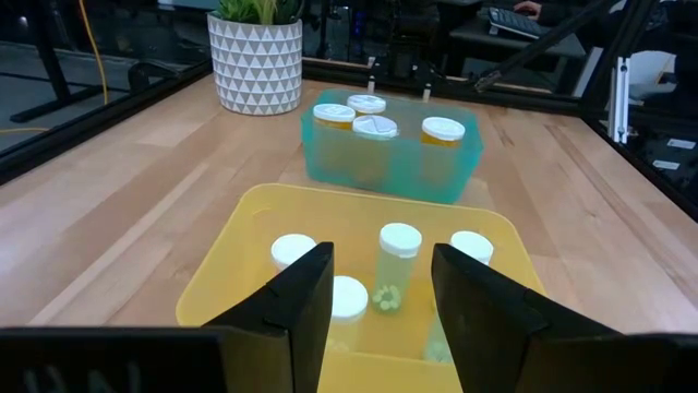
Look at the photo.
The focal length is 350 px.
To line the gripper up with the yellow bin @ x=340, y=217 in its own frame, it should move 2cm left and 5cm down.
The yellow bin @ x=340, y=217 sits 16cm from the gripper's fingertips.
